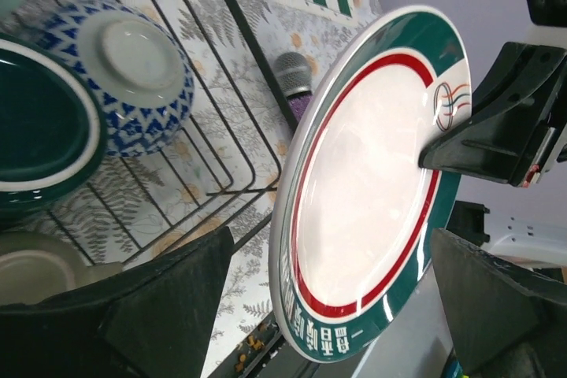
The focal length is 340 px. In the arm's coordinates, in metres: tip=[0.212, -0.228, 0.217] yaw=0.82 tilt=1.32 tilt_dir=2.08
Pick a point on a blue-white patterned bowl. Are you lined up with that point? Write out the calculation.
Blue-white patterned bowl: pixel (124, 55)
Where the gripper would land if it went straight down: (301, 239)
Gap right in the picture ≈ -0.059 m
Gap up in the picture ≈ 0.125 m
Picture right, in the arm's axes = (cos(yaw), sin(yaw)) = (cos(0.82), sin(0.82)) = (0.682, 0.731)
Picture up, in the arm's axes = (-sin(yaw), cos(yaw)) = (-0.731, 0.682)
Move = gap right × picture right + gap up × picture up = -0.059 × (0.682, 0.731) + 0.125 × (-0.731, 0.682) = (-0.132, 0.042) m
Goal = tip + move = (0.212, -0.228) + (-0.132, 0.042) = (0.080, -0.186) m
Distance to move = √((-0.132)² + 0.042²) = 0.139 m
Lined up (within 0.02 m)? 0.139 ≥ 0.02, so no
